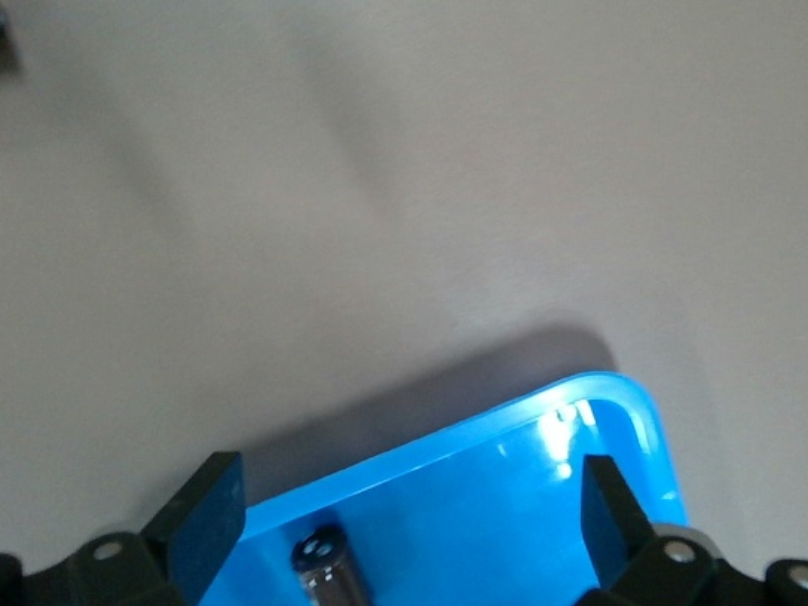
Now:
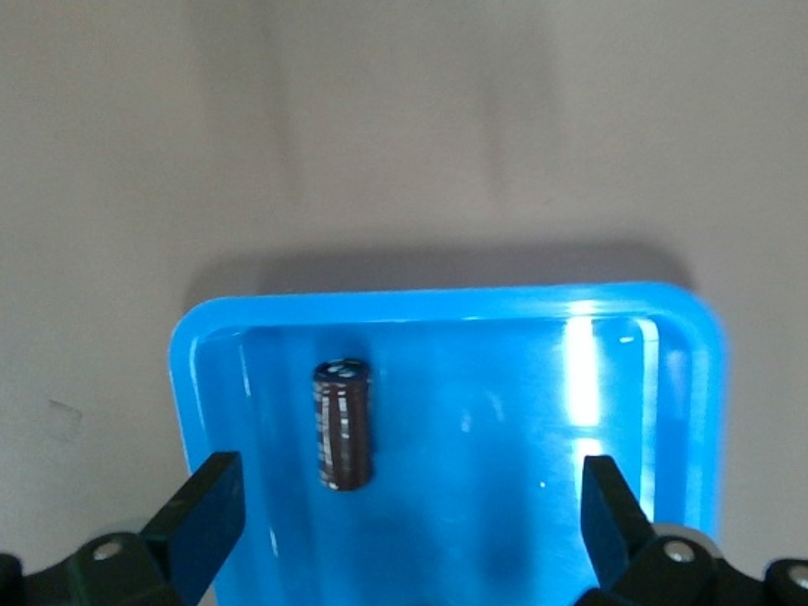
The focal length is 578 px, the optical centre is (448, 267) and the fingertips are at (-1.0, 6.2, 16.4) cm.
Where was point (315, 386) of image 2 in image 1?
[300, 578]
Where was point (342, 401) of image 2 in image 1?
[330, 580]
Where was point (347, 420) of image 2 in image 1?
[342, 593]
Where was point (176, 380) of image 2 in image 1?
out of view
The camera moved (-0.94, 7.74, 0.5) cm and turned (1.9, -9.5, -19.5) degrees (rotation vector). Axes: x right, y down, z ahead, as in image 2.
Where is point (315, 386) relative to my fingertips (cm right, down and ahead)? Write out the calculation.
Match in image 1: (300, 578)
Lens distortion: small
Without the rotation = (300, 578) rotated by (-1.9, 9.5, 19.5) degrees = (301, 539)
Shift in y = 539 - 386 = 153 px
Pixels from centre = 539 - 267 = 272 px
Depth = (focal length × move down - pixels from centre × move ahead) / shift = (578 × 7.74 - 272 × 0.5) / 153 = (4473.72 - 136) / 153 = 4337.72 / 153 = 28.4 cm
Right of the camera = (x - centre x) × depth / focal length = (315 - 448) × 28.4 / 578 = -6.5 cm
Down from the camera = (y - centre y) × depth / focal length = (386 - 267) × 28.4 / 578 = 5.8 cm
Offset = (right, down, depth) - fingertips = (-6.5, 5.8, 28.4) - (-1.0, 6.2, 16.4) = (-5.5, -0.4, 12.0) cm
Would the fingertips close on that exact spot? no
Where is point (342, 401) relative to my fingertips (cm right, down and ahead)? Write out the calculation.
Match in image 1: (330, 580)
Lens distortion: small
Without the rotation = (330, 580) rotated by (-1.9, 9.5, 19.5) degrees = (326, 553)
Shift in y = 553 - 401 = 152 px
Pixels from centre = 553 - 267 = 286 px
Depth = (focal length × move down - pixels from centre × move ahead) / shift = (578 × 7.74 - 286 × 0.5) / 152 = (4473.72 - 143) / 152 = 4330.72 / 152 = 28.5 cm
Right of the camera = (x - centre x) × depth / focal length = (342 - 448) × 28.5 / 578 = -5.2 cm
Down from the camera = (y - centre y) × depth / focal length = (401 - 267) × 28.5 / 578 = 6.6 cm
Offset = (right, down, depth) - fingertips = (-5.2, 6.6, 28.5) - (-1.0, 6.2, 16.4) = (-4.2, 0.4, 12.1) cm
Would the fingertips close on that exact spot? no
